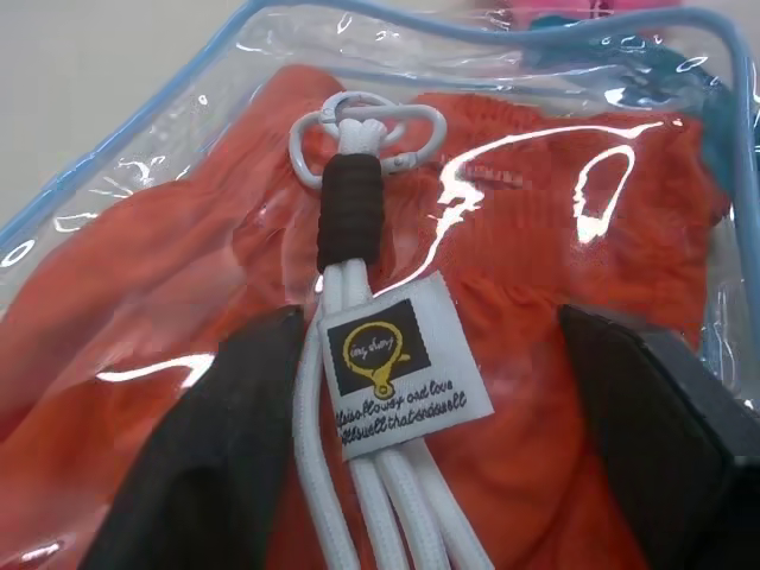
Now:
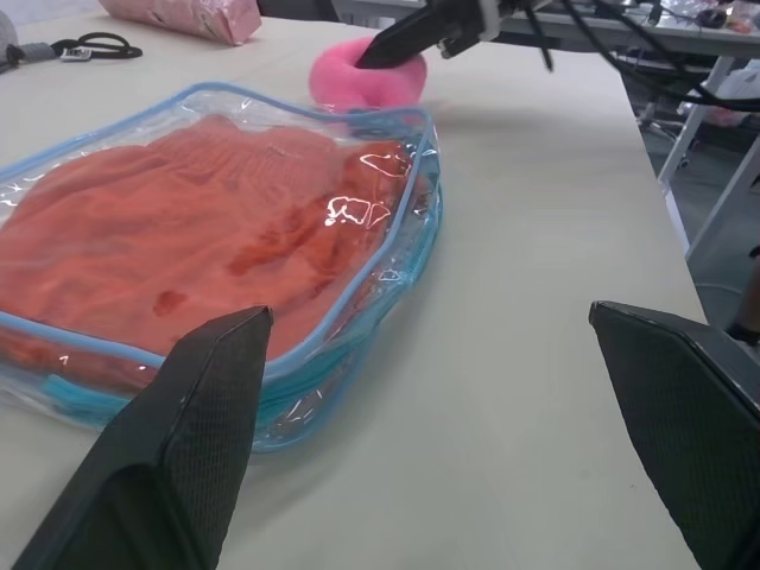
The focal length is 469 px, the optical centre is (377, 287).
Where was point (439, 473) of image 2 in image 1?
out of view
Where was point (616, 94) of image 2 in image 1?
out of view
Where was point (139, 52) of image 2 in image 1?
out of view
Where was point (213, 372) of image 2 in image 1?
on the gripper
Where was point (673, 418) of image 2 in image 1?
on the gripper
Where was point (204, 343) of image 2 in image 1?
on the gripper
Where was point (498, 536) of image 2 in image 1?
out of view
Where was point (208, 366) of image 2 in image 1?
on the gripper
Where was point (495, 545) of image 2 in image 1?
out of view
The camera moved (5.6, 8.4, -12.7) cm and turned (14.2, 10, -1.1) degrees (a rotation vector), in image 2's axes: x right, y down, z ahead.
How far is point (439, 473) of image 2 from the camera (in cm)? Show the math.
Match in image 1: out of view, so can't triangulate
Depth by eye ≈ 15.5 cm
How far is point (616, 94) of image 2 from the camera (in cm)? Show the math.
Match in image 1: out of view, so can't triangulate
Depth by eye ≈ 52.2 cm
